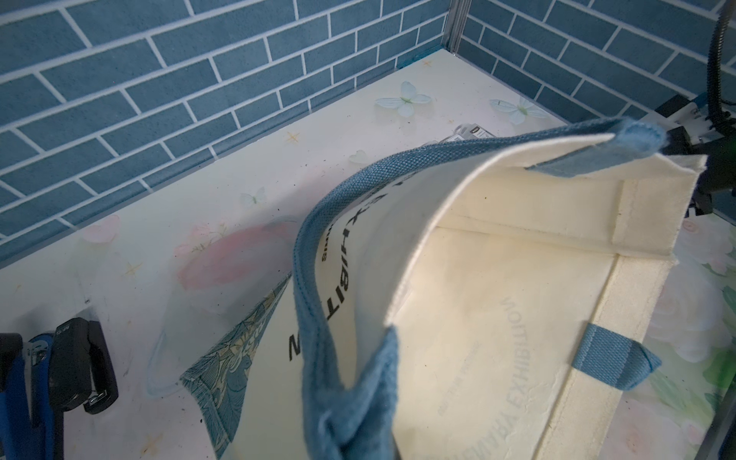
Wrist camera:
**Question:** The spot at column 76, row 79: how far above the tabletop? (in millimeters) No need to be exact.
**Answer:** Its height is 149 millimeters.

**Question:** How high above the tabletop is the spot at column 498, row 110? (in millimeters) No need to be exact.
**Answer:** It's 0 millimeters up.

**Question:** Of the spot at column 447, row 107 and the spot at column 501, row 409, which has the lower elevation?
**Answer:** It's the spot at column 447, row 107.

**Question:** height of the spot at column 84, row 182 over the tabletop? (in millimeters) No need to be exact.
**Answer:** It's 33 millimeters up.

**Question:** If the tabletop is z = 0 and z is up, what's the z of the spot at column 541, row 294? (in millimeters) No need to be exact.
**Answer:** It's 132 millimeters up.

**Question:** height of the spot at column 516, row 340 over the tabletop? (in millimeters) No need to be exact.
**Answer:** Its height is 118 millimeters.

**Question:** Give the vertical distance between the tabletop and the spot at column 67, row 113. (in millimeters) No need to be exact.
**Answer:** Its height is 120 millimeters.

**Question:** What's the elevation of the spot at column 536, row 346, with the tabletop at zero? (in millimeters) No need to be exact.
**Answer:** Its height is 115 millimeters.

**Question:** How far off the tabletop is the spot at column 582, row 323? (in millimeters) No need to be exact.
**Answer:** It's 128 millimeters up.

